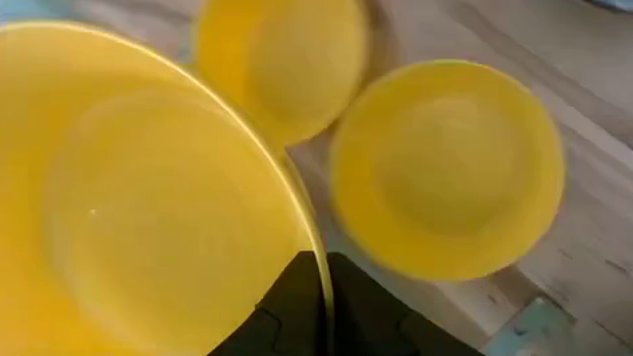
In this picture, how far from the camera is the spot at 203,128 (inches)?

5.1 in.

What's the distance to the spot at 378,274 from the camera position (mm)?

308 mm.

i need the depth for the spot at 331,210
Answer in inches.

12.5 in.

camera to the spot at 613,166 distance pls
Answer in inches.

9.8 in.

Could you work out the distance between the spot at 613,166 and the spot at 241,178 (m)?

0.223 m.

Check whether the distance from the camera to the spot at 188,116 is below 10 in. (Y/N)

Y.

